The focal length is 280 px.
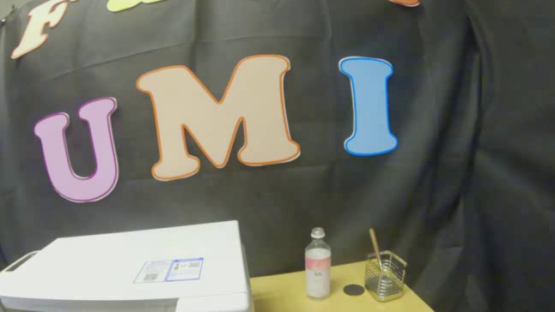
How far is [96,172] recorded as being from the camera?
24.05 inches

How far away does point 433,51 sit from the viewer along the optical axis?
0.702m

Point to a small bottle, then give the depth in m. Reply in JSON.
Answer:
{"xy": [319, 262], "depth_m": 0.569}

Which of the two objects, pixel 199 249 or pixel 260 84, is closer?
pixel 199 249

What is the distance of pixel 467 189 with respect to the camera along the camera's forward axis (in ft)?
2.505

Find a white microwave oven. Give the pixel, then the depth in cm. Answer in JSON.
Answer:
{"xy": [141, 282], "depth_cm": 28.1}

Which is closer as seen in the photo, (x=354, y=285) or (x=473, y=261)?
(x=354, y=285)

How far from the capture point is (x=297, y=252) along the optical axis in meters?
0.698

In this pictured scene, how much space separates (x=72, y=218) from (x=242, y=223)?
49.1 cm

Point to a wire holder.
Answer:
(384,275)

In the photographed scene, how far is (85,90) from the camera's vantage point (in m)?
0.587

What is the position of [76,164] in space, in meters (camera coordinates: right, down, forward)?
(-0.528, -0.012, 0.601)

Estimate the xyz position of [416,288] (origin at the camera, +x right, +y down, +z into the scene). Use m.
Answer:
(0.508, 0.493, 0.783)

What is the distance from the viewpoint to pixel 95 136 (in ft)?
1.971

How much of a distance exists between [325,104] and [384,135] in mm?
186

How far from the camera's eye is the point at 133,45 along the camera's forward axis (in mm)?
598

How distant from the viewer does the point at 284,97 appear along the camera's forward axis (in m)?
0.652

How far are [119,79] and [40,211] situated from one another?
1.602 feet

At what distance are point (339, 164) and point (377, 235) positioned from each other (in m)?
0.264

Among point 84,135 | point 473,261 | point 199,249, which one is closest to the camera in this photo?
point 199,249
